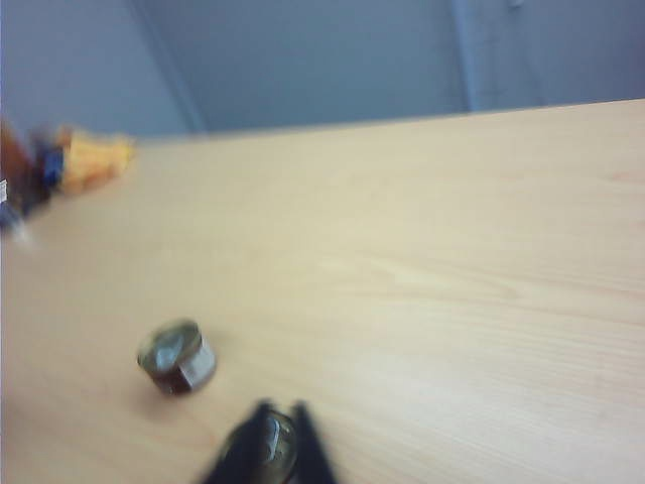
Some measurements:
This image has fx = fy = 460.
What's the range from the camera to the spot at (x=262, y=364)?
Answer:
1.3 feet
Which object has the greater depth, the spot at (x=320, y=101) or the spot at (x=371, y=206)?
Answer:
the spot at (x=320, y=101)
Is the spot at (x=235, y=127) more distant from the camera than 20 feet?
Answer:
no
